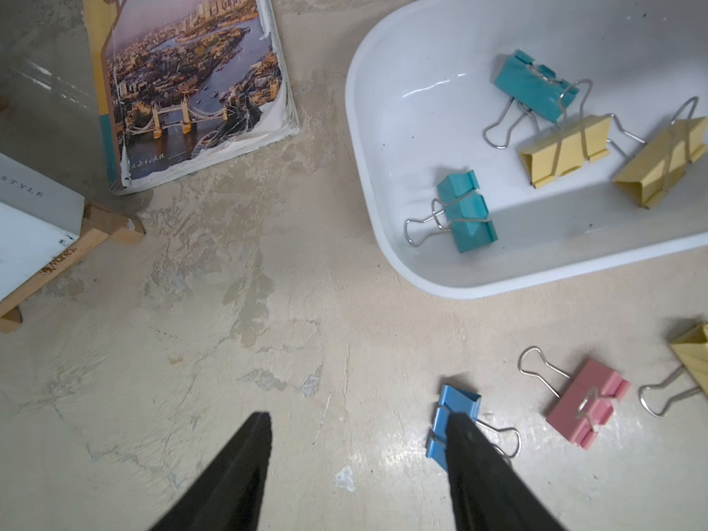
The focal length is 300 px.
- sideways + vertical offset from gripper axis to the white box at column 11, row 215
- 20.5 cm left; 2.9 cm up.
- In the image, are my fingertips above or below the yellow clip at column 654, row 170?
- Below.
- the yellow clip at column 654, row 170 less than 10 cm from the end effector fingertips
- No.
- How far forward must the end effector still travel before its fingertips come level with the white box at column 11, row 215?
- 10.6 cm.
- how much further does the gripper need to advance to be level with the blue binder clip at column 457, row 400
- 7.9 cm.
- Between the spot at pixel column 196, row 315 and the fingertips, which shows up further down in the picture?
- The fingertips.
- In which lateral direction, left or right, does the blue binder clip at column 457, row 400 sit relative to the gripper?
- Right.
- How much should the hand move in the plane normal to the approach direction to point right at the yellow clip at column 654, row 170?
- 18.0 cm right; 4.9 cm up.
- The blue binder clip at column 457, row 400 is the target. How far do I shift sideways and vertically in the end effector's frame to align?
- 6.5 cm right; 8.5 cm down.
